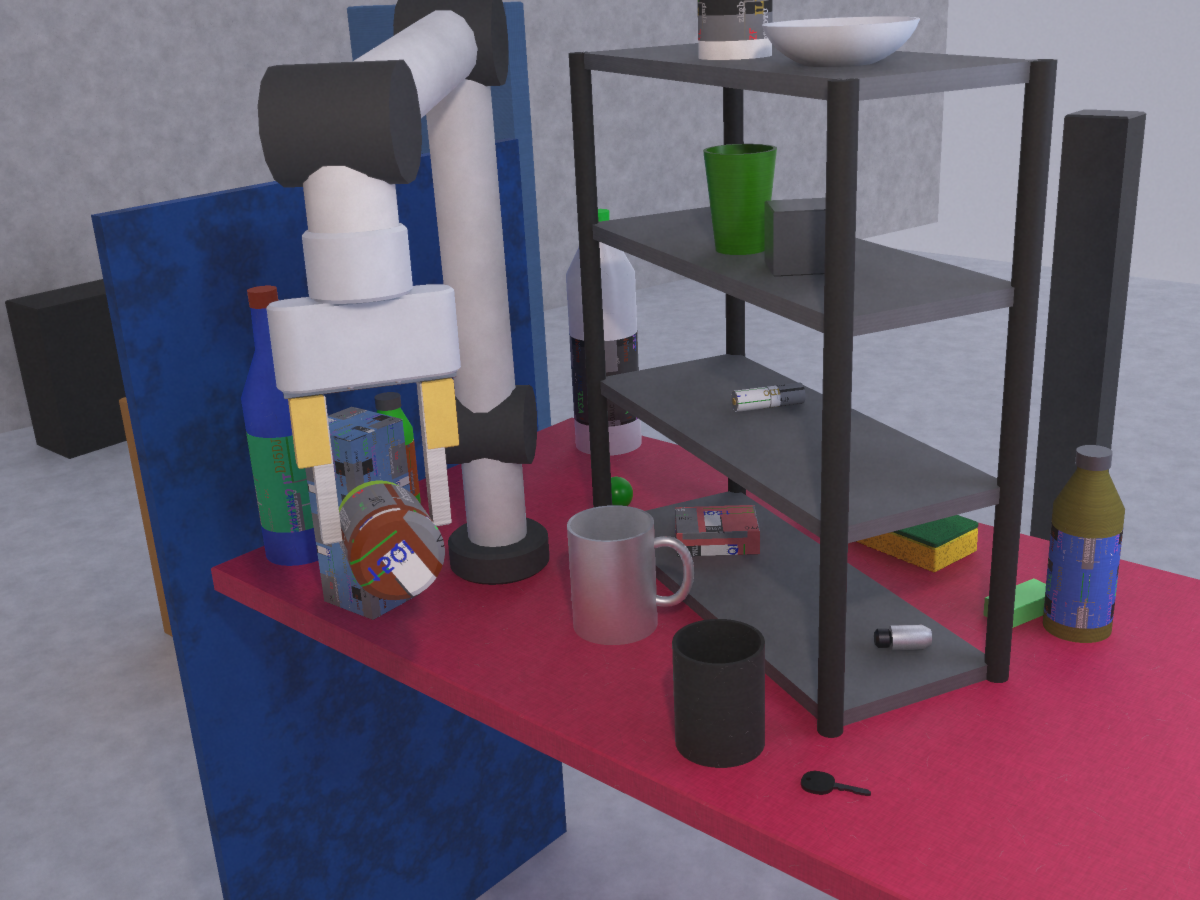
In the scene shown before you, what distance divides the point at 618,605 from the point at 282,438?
1.365 ft

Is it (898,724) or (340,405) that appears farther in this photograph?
(340,405)

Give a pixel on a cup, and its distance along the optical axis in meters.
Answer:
(739,195), 1.105 meters

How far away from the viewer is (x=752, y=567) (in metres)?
1.296

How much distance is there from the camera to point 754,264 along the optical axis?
1094mm

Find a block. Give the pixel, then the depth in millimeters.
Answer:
[795, 236], 1036 millimeters

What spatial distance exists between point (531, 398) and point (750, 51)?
0.423 metres

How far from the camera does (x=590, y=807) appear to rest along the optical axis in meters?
2.185

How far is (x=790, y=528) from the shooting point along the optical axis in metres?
1.379

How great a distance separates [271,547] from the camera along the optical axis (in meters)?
1.387

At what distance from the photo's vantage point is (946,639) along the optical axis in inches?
45.04

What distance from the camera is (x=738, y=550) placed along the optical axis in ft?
4.338

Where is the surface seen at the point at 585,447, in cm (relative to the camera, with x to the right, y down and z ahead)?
(-1.9, -0.3, 165.8)

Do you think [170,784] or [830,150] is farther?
[170,784]

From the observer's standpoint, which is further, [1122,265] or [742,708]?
[1122,265]

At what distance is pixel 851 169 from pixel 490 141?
428 millimetres

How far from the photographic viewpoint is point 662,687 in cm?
111.9

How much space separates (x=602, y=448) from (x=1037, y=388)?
307.4 cm

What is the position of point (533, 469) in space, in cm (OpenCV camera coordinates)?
(-8.5, 2.5, 161.6)
